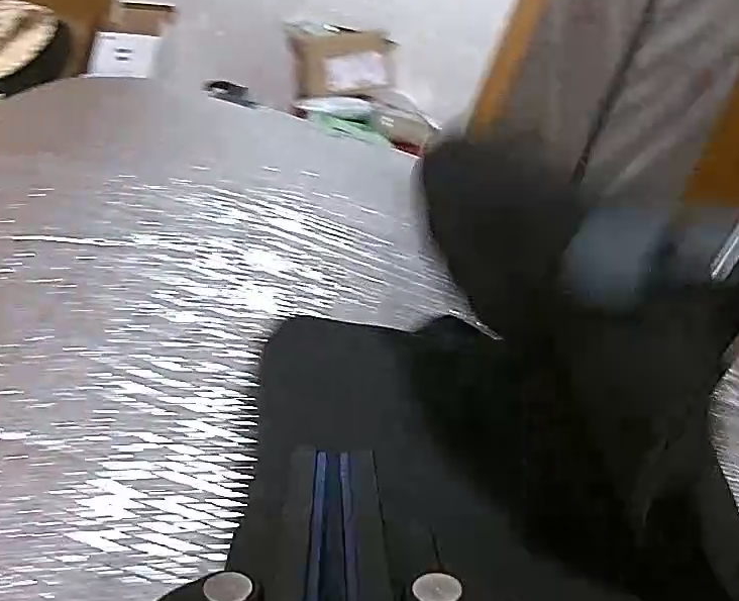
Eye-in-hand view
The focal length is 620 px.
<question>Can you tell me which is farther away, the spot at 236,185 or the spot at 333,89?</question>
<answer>The spot at 333,89</answer>
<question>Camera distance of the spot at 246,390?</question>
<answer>26.8 centimetres</answer>
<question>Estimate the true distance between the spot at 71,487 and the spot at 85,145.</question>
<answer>32.4 centimetres</answer>
